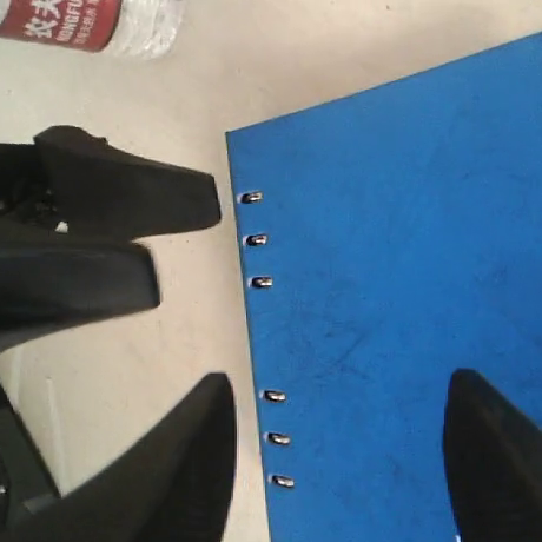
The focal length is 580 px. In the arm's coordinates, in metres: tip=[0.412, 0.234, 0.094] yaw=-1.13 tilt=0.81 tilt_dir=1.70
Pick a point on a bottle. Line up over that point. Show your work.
Bottle: at (120, 28)
Spot straight below the gripper: (523, 341)
Gap right in the picture: about -0.214 m
Gap up in the picture: about 0.121 m
Picture right, in the arm's axes = (cos(yaw), sin(yaw)) = (cos(-1.13), sin(-1.13)) = (0.427, -0.904)
Picture up, in the arm's axes = (-sin(yaw), cos(yaw)) = (0.904, 0.427)
Move = gap right * picture right + gap up * picture up = -0.214 * (0.427, -0.904) + 0.121 * (0.904, 0.427) = (0.018, 0.245) m
Goal = tip + move = (0.412, 0.234) + (0.018, 0.245) = (0.430, 0.479) m
Distance to move = sqrt(0.018^2 + 0.245^2) = 0.246 m
Lined up to begin with (within 0.02 m)? 0.246 >= 0.02, so no
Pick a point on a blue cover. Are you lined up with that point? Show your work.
Blue cover: at (427, 217)
Spot straight below the gripper: (523, 341)
Gap right in the picture: about -0.035 m
Gap up in the picture: about 0.036 m
Picture right, in the arm's axes = (cos(yaw), sin(yaw)) = (cos(-1.13), sin(-1.13)) = (0.427, -0.904)
Picture up, in the arm's axes = (-sin(yaw), cos(yaw)) = (0.904, 0.427)
Move = gap right * picture right + gap up * picture up = -0.035 * (0.427, -0.904) + 0.036 * (0.904, 0.427) = (0.018, 0.047) m
Goal = tip + move = (0.412, 0.234) + (0.018, 0.047) = (0.430, 0.281) m
Distance to move = sqrt(0.018^2 + 0.047^2) = 0.050 m
Lined up (within 0.02 m)? 0.050 >= 0.02, so no
